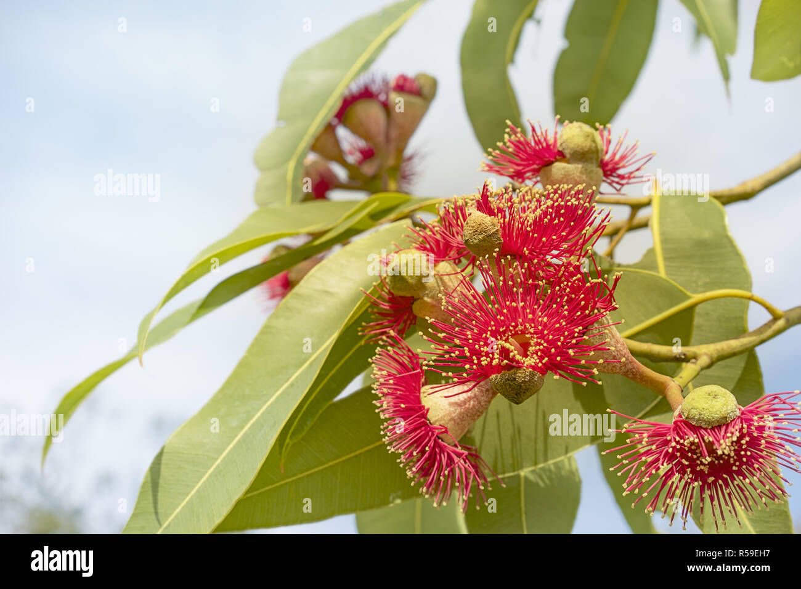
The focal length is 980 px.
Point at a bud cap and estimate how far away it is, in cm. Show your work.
Position in the image: (710, 406)
Endpoints: (680, 408), (739, 405)
Apparent span = sqrt((739 - 680)^2 + (408 - 405)^2) = 59 px
Actual span: about 1.5 cm
Distance = focal length * actual span / apparent span = 980 * 1.5 / 59 = 24.9 cm
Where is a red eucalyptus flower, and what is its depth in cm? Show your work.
Position in the image: (514, 226)
Endpoints: (411, 236), (609, 218)
Apparent span = sqrt((609 - 411)^2 + (236 - 218)^2) = 199 px
Actual span: about 5.3 cm
Distance = focal length * actual span / apparent span = 980 * 5.3 / 199 = 26.1 cm
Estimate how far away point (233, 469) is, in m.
0.290
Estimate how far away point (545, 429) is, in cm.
29.8
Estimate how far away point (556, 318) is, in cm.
25.2
